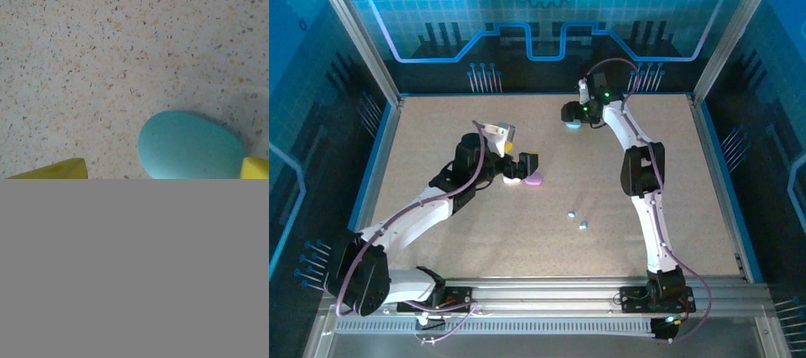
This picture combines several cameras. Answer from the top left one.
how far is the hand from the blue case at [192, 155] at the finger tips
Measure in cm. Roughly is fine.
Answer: 2
